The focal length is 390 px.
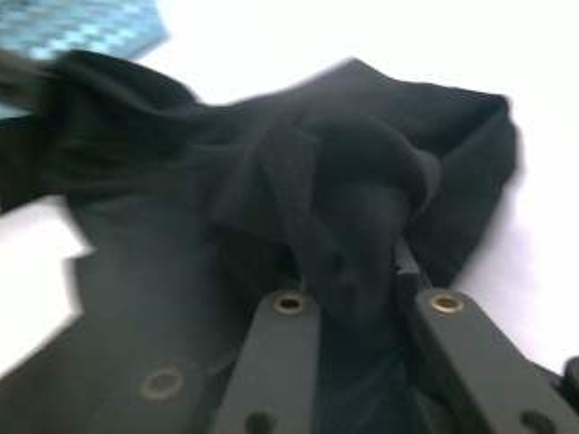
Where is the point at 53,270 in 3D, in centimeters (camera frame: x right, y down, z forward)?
(-12.3, 2.8, 21.0)

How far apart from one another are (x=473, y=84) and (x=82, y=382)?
0.857 feet

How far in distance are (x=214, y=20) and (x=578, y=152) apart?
0.359m

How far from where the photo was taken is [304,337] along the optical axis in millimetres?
62

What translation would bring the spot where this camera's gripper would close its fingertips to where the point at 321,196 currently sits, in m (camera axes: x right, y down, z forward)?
(-0.005, -0.013, 0.006)

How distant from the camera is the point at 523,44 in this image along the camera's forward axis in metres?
0.267

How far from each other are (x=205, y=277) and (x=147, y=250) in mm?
36

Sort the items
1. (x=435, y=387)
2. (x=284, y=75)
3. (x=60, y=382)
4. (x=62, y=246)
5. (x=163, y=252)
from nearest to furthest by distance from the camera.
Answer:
(x=435, y=387) → (x=60, y=382) → (x=163, y=252) → (x=62, y=246) → (x=284, y=75)

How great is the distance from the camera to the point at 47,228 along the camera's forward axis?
0.234 metres

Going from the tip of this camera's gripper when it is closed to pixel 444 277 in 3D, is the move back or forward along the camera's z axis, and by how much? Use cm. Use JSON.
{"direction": "forward", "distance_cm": 3.9}

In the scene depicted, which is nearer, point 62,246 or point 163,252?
point 163,252

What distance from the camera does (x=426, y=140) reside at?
0.521ft

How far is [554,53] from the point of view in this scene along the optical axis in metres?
0.252

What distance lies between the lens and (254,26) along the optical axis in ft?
1.253

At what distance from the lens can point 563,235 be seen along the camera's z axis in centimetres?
16.1

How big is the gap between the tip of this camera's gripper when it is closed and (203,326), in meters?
0.064

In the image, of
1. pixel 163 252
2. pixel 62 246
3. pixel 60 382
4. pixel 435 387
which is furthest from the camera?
pixel 62 246

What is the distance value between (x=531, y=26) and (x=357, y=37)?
13.0 cm

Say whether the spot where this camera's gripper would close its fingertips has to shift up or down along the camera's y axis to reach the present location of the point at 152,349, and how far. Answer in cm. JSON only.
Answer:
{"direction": "down", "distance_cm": 4.0}

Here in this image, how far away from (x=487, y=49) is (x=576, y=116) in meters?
0.091

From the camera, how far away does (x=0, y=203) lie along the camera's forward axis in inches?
9.13

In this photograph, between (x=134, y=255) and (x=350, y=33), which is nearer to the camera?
(x=134, y=255)

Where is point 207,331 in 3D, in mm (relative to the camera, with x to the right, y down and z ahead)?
(-29, 40, 139)

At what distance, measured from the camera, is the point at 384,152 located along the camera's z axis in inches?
4.71

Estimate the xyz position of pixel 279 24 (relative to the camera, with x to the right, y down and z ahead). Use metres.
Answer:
(-0.009, -0.184, 0.375)

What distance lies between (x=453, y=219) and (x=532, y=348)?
5.3 cm

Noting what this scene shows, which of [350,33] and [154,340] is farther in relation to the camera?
[350,33]
